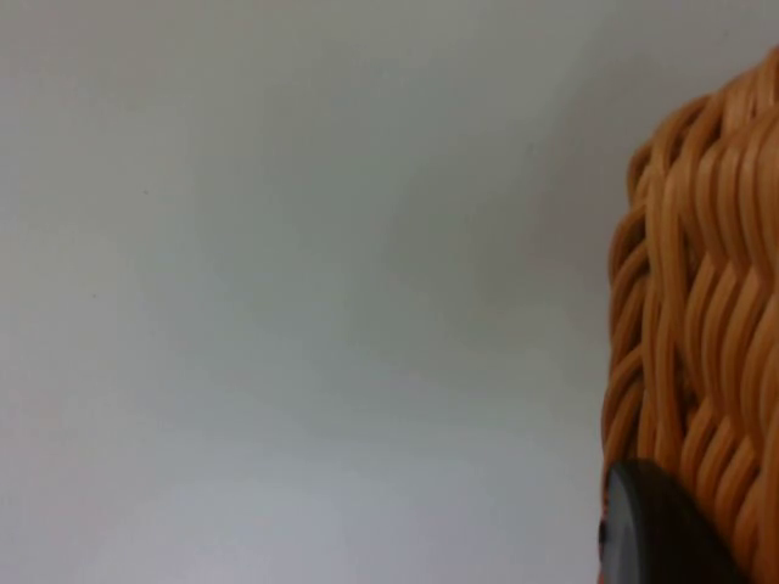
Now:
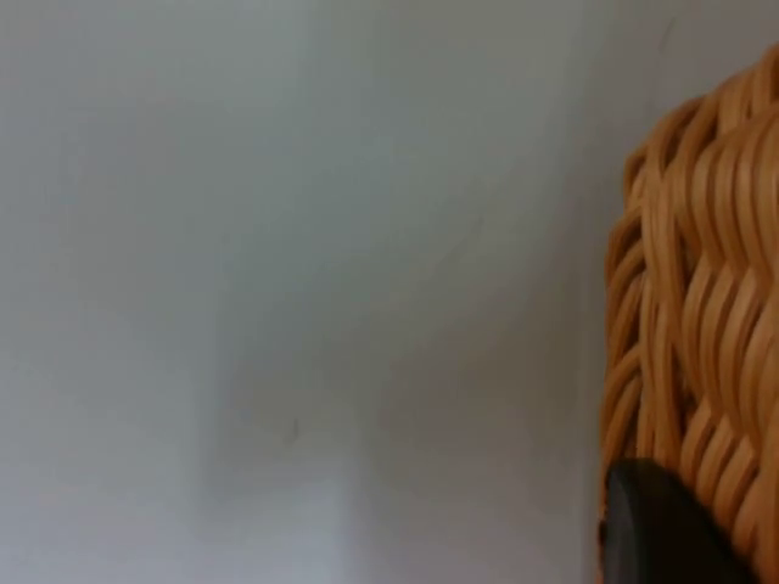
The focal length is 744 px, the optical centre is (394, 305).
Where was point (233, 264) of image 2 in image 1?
[510, 84]
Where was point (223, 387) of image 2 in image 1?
[493, 136]
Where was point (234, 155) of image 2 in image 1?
[523, 39]
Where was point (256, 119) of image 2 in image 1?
[534, 28]
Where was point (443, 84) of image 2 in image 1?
[609, 41]
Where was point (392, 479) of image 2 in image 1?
[547, 211]
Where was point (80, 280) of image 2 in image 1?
[457, 67]
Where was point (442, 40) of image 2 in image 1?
[613, 22]
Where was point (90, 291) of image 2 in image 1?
[459, 73]
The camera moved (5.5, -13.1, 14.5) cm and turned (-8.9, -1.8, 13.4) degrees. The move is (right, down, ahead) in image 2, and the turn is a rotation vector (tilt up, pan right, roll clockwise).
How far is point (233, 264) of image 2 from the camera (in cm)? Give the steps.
Same point in image 1: (510, 84)
Lens distortion: small
With the camera's turn undone = (510, 84) rotated by (8.9, 1.8, -13.4) degrees = (470, -75)
Shift in y = -75 − 264 = -339 px
Pixels from centre = -75 − 305 = -380 px
Depth = (focal length × move down − pixels from centre × move ahead) / shift = (744 × (-13.1) − (-380) × 14.5) / (-339) = (-9746.4 − (-5510)) / (-339) = -4236.4 / (-339) = 12.5 cm
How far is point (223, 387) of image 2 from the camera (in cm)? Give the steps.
Same point in image 1: (493, 136)
Lens distortion: small
With the camera's turn undone = (493, 136) rotated by (8.9, 1.8, -13.4) degrees = (464, -14)
Shift in y = -14 − 387 = -401 px
Pixels from centre = -14 − 305 = -319 px
Depth = (focal length × move down − pixels from centre × move ahead) / shift = (744 × (-13.1) − (-319) × 14.5) / (-401) = (-9746.4 − (-4625.5)) / (-401) = -5120.9 / (-401) = 12.8 cm
